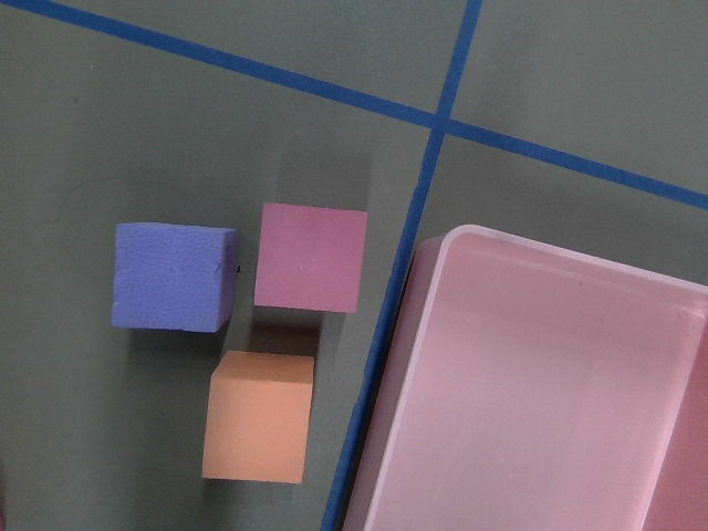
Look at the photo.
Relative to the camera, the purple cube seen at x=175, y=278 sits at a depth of 28.9 centimetres.
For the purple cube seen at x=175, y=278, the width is 7.0 centimetres.
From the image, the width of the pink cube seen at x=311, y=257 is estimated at 6.0 centimetres.
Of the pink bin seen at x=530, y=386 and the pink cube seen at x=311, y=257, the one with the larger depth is the pink bin.
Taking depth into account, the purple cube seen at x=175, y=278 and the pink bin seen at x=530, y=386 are 25.6 centimetres apart.
